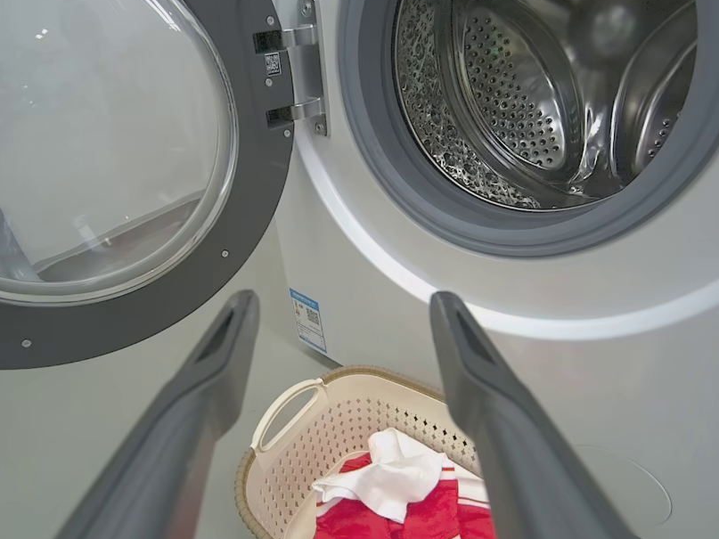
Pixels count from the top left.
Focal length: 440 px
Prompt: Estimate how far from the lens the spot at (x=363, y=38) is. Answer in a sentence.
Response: In this image, the depth of the spot at (x=363, y=38) is roughly 40.2 centimetres.

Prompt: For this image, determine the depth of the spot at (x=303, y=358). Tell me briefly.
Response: The spot at (x=303, y=358) is at a depth of 72.5 centimetres.

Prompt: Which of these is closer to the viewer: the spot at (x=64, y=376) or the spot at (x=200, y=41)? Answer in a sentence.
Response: From the camera's viewpoint, the closer of the spot at (x=64, y=376) and the spot at (x=200, y=41) is the spot at (x=200, y=41).

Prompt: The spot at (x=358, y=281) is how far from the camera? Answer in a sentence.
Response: The range from the camera to the spot at (x=358, y=281) is 53.5 centimetres.

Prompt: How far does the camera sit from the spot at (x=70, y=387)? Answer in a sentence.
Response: From the viewpoint of this photo, the spot at (x=70, y=387) is 68.5 centimetres away.

